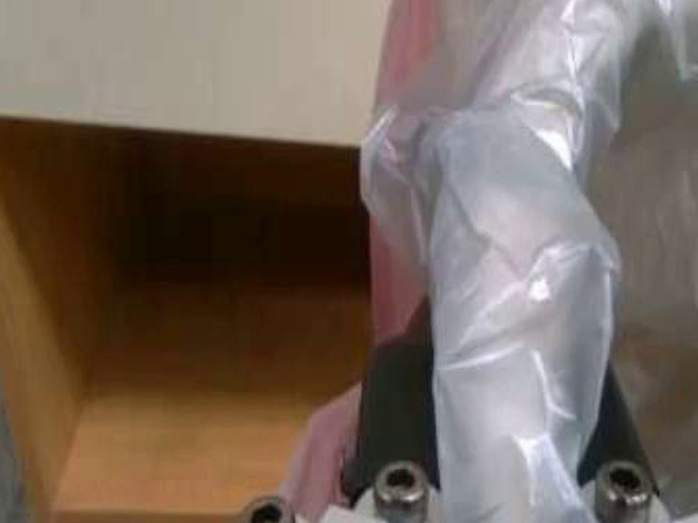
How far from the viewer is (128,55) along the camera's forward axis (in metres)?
0.307

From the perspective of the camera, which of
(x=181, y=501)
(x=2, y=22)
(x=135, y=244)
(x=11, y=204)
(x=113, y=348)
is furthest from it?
(x=135, y=244)

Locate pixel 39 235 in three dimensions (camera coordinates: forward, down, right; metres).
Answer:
(0.402, -0.011, -0.175)

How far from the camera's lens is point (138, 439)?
0.474 meters

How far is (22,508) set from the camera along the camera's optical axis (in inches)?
20.30

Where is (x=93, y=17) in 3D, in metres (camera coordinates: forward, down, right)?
(0.299, -0.077, -0.107)

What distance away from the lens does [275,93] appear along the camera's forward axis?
31.6 cm

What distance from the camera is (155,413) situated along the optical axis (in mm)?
490

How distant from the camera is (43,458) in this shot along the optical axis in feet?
1.369

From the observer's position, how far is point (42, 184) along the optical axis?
1.337 feet

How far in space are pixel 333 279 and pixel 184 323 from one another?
13.2 centimetres

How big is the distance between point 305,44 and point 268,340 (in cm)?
27.5

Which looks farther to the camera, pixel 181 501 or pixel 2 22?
pixel 181 501

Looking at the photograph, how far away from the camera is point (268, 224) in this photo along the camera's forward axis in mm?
649

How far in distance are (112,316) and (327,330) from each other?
0.168m

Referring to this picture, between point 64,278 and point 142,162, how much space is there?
0.209 m

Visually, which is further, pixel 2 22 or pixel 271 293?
pixel 271 293
